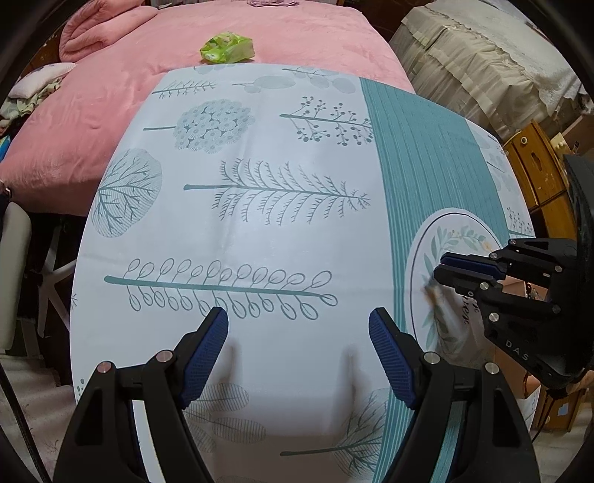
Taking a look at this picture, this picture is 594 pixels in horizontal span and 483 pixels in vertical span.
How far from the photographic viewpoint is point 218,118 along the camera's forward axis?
8.11 inches

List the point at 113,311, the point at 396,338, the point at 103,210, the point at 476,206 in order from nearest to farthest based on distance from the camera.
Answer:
the point at 396,338 < the point at 113,311 < the point at 103,210 < the point at 476,206

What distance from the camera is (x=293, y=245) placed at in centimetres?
17.5

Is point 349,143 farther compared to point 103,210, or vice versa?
point 349,143

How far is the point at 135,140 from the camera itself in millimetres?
187

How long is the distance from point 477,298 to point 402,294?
6.7cm

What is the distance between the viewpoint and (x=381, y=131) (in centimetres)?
23.1

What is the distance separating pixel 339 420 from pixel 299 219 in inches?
6.44

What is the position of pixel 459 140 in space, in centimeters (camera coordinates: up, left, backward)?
(18.0, -26.3, -26.4)

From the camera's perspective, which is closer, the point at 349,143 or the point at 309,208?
the point at 309,208

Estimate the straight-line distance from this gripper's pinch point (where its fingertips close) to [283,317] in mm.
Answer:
31

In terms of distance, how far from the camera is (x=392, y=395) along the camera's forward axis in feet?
0.488

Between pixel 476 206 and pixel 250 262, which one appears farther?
pixel 476 206

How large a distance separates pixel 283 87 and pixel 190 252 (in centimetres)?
23.0

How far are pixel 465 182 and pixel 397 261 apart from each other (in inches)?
7.02

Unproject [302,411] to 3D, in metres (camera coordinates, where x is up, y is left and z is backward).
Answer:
(-0.117, -0.005, -0.138)

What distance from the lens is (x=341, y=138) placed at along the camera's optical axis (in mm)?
216

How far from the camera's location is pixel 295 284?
0.545 ft

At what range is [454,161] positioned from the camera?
0.242 metres

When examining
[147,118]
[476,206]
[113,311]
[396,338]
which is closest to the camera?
[396,338]

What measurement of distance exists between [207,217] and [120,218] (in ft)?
0.290

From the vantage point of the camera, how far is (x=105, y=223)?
0.157 m

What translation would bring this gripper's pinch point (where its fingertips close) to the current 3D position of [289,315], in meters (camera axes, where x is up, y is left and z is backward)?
(-0.010, 0.004, -0.028)

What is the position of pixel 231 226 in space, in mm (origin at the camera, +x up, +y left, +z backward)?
(20, 50, -173)

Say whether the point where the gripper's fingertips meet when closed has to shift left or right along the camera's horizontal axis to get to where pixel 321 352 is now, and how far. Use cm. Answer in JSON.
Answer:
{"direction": "right", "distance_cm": 1.9}

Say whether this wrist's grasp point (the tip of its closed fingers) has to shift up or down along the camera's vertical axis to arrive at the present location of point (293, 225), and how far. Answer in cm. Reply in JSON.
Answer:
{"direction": "up", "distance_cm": 5.6}

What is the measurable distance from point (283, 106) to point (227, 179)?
0.118 meters
